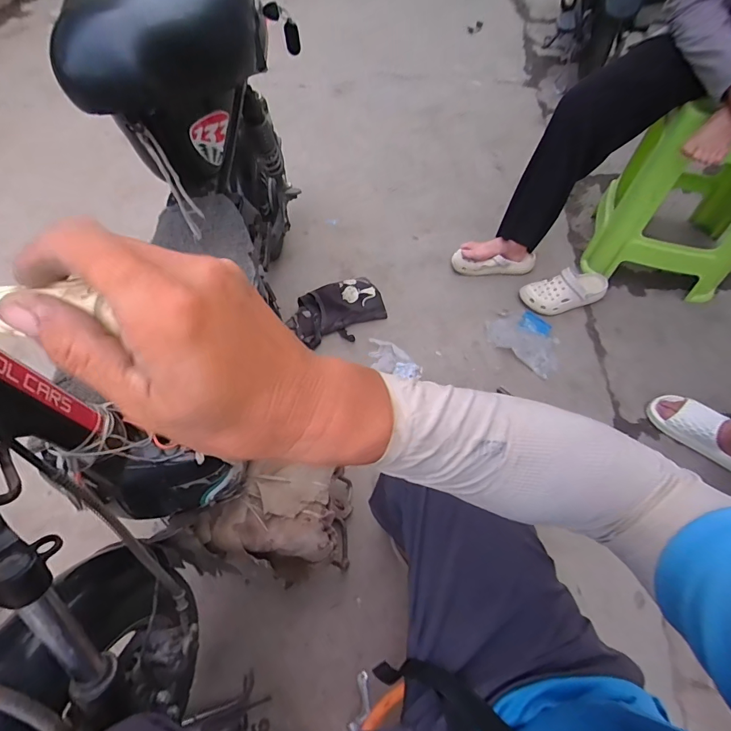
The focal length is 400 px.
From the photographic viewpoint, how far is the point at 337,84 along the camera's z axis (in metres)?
1.838

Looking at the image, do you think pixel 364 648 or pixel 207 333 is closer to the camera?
pixel 207 333

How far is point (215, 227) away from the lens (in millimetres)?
791

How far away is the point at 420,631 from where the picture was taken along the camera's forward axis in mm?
475

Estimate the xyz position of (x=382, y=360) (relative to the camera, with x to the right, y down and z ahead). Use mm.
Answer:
(47, -15, 1124)

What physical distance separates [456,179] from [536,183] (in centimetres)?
50.0

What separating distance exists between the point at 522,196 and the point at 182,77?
82.1 centimetres

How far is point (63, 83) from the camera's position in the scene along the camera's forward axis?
54.1cm

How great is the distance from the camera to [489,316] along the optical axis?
1.196 m

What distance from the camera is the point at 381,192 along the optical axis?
1431 millimetres

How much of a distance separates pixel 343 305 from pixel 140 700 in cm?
91.5

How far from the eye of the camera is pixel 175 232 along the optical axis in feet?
2.643

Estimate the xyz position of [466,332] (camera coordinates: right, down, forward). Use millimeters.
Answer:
(288, -94, 1129)

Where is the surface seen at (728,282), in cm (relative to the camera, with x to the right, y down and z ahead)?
(109.2, -24.9, 119.8)

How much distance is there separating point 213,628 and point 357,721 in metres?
0.317

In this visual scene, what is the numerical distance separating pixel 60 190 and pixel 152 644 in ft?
6.158

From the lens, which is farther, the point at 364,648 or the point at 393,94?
the point at 393,94

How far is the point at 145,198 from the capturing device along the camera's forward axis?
1707 millimetres

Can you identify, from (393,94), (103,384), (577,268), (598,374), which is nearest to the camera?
(103,384)

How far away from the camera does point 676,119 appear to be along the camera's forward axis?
33.37 inches

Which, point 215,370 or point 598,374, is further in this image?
point 598,374

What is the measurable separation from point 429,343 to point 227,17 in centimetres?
80.4

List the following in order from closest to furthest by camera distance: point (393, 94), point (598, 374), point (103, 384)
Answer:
point (103, 384) → point (598, 374) → point (393, 94)
